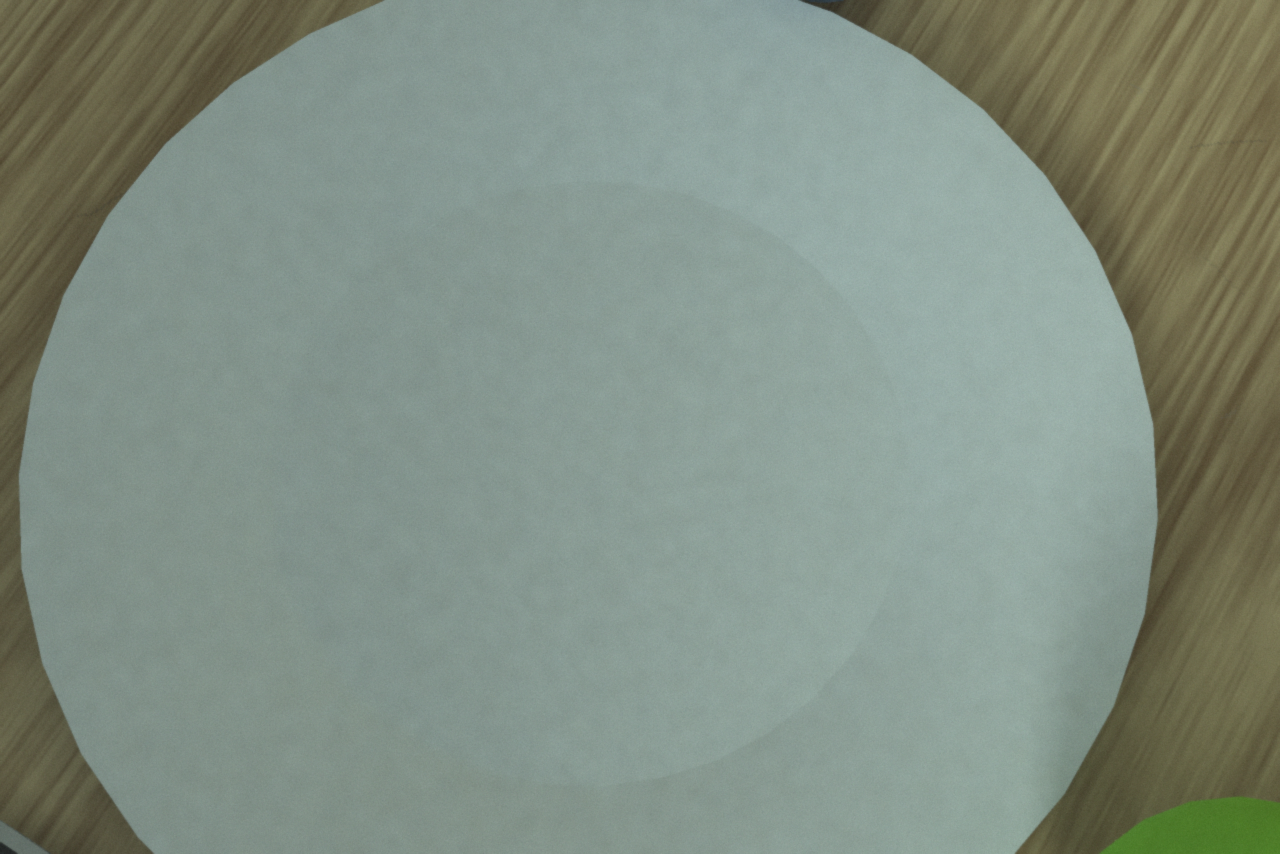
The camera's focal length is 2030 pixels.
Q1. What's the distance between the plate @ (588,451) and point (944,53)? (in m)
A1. 0.142

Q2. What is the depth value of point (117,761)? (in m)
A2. 0.440

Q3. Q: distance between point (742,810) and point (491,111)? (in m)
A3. 0.182

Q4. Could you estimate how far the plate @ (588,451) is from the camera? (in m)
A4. 0.477

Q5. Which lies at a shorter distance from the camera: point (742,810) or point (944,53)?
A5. point (742,810)

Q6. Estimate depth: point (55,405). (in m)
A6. 0.469

